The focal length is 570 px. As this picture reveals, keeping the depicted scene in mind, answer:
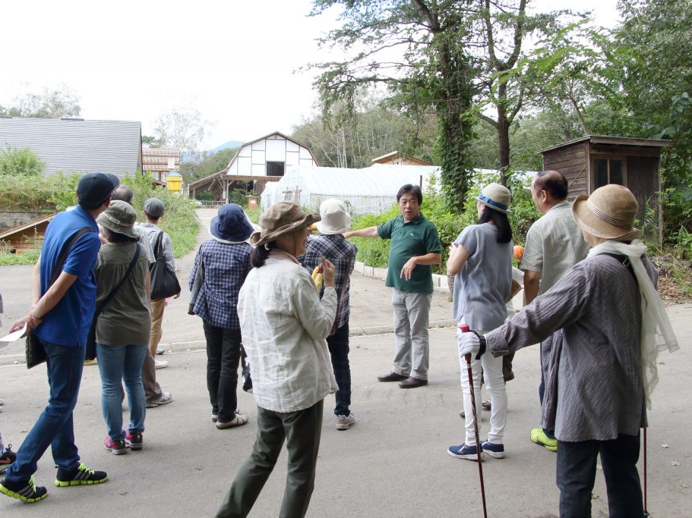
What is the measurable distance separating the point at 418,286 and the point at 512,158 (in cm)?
2139

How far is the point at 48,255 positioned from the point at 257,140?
48877 millimetres

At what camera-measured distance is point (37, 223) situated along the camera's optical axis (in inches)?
647

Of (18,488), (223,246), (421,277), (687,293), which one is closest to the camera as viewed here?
(18,488)

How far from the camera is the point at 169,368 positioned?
6491 millimetres

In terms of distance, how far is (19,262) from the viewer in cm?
1423

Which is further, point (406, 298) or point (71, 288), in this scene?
point (406, 298)

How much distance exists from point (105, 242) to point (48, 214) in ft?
51.8

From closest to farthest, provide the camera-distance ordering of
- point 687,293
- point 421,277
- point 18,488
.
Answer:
point 18,488, point 421,277, point 687,293

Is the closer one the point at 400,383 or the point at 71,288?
the point at 71,288

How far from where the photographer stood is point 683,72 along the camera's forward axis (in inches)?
545

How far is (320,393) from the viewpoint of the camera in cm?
281

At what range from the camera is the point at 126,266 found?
3961mm

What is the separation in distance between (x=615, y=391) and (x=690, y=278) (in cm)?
1050

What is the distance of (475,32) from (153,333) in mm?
13166

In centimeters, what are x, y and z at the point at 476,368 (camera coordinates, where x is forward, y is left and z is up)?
(434, -99, -83)

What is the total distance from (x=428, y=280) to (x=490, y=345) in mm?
2857

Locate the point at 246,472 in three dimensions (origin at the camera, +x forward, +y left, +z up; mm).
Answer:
(2800, 494, -1058)

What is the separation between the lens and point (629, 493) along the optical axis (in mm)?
2609

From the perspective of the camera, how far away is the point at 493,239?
423 cm

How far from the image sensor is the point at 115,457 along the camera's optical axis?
13.5ft

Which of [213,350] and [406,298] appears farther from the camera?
[406,298]

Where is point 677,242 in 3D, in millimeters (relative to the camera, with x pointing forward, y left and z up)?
(12490, -7189, 362)
